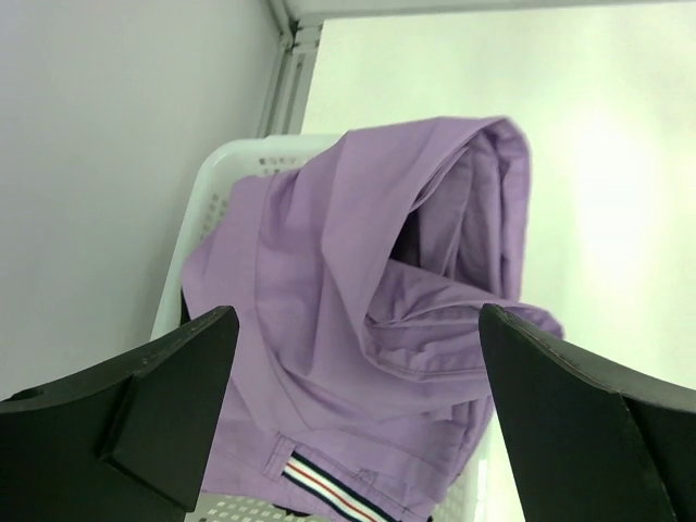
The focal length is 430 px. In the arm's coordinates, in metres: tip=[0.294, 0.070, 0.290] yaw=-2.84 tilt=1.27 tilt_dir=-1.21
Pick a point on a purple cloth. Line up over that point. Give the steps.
Purple cloth: at (359, 261)
Spot straight below the gripper: (387, 357)
Gap right in the picture ≈ -0.012 m
Gap up in the picture ≈ 0.050 m
Picture right, in the arm's axes = (cos(yaw), sin(yaw)) = (cos(-2.84), sin(-2.84)) = (-0.955, -0.297)
Picture up, in the arm's axes = (-sin(yaw), cos(yaw)) = (0.297, -0.955)
Move = gap right × picture right + gap up × picture up = -0.012 × (-0.955, -0.297) + 0.050 × (0.297, -0.955) = (0.026, -0.044) m
Goal = tip + move = (0.294, 0.070) + (0.026, -0.044) = (0.320, 0.026) m
Distance to move = √(0.026² + (-0.044)²) = 0.051 m
Lined up before moving (within 0.02 m)? 0.051 ≥ 0.02, so no
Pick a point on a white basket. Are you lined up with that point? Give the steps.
White basket: at (243, 158)
Spot straight below the gripper: (387, 357)
Gap right in the picture ≈ -0.143 m
Gap up in the picture ≈ 0.206 m
Picture right, in the arm's axes = (cos(yaw), sin(yaw)) = (cos(-2.84), sin(-2.84)) = (-0.955, -0.297)
Picture up, in the arm's axes = (-sin(yaw), cos(yaw)) = (0.297, -0.955)
Move = gap right × picture right + gap up × picture up = -0.143 × (-0.955, -0.297) + 0.206 × (0.297, -0.955) = (0.198, -0.154) m
Goal = tip + move = (0.294, 0.070) + (0.198, -0.154) = (0.492, -0.084) m
Distance to move = √(0.198² + (-0.154)²) = 0.251 m
Lined up (within 0.02 m)? 0.251 ≥ 0.02, so no
